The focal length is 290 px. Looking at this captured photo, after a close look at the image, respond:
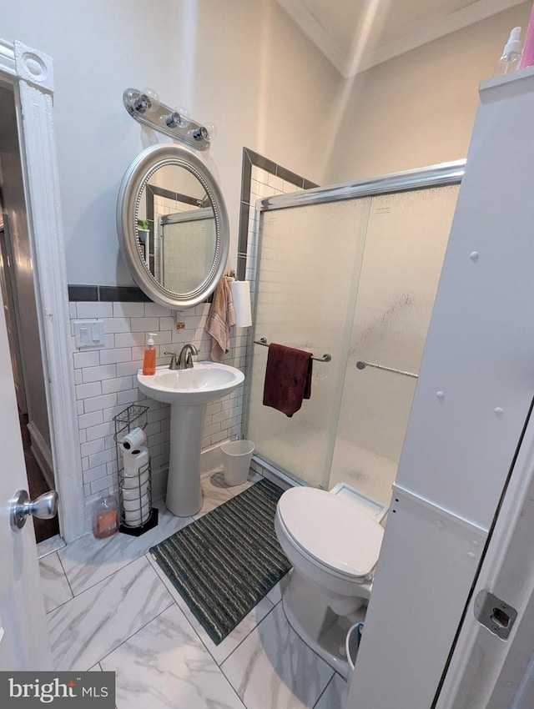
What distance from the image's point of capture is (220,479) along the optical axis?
2.05 m

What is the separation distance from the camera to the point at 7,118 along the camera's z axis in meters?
1.42

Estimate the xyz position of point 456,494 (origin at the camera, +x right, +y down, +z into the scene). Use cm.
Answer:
(32, 24, 50)

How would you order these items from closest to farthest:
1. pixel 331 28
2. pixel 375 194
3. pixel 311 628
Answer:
1. pixel 311 628
2. pixel 375 194
3. pixel 331 28

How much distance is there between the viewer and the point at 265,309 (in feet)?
6.65

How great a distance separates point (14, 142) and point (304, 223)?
4.99 feet

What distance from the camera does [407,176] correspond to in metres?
1.32

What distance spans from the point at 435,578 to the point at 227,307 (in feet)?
5.07

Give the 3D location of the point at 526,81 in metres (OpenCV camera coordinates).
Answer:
(0.34, -0.36, 0.39)

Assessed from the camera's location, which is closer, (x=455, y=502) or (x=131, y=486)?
(x=455, y=502)

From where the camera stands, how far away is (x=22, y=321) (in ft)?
7.10

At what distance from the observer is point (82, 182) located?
123 cm

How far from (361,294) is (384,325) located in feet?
0.70

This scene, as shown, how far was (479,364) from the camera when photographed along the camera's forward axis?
457mm

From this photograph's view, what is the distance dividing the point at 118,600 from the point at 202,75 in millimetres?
2441

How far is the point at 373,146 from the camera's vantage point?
204 centimetres

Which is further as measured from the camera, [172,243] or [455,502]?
[172,243]

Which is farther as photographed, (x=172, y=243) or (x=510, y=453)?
(x=172, y=243)

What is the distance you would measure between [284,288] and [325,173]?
102 cm

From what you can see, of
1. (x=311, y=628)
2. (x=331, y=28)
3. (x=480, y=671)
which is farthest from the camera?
(x=331, y=28)

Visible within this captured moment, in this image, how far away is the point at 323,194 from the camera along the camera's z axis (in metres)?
1.63

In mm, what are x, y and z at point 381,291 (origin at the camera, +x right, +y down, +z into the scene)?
(607, -333, 1560)

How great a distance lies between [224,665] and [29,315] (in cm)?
206
